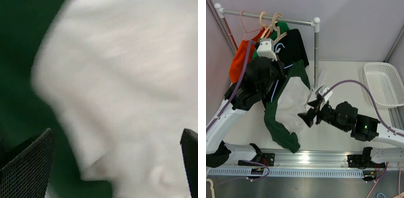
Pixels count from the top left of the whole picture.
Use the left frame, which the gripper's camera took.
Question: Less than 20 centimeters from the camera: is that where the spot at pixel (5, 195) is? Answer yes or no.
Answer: Yes.

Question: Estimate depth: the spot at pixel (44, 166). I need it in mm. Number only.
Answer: 136

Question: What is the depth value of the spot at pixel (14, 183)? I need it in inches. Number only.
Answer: 3.9

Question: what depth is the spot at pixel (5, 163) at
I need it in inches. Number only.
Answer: 3.9

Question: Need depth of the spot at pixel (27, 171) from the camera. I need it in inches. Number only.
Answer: 4.4

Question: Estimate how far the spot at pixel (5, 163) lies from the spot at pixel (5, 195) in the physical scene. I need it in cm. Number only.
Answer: 1.2

